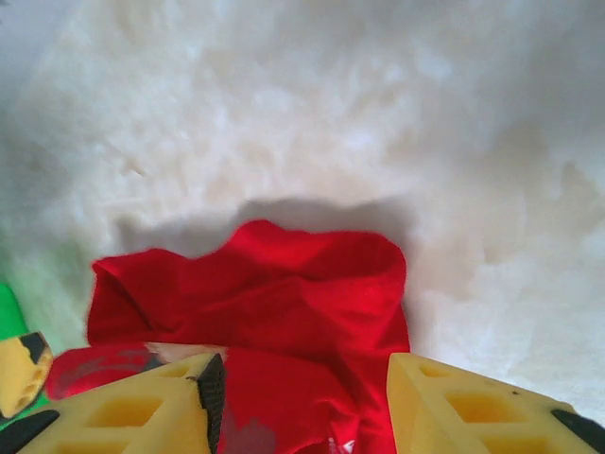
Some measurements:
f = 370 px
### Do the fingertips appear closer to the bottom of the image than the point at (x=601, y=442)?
No.

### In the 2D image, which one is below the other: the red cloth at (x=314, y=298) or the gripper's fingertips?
The gripper's fingertips.

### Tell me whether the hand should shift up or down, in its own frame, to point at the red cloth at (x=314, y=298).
Down.

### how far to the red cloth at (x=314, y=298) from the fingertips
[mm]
70 millimeters.

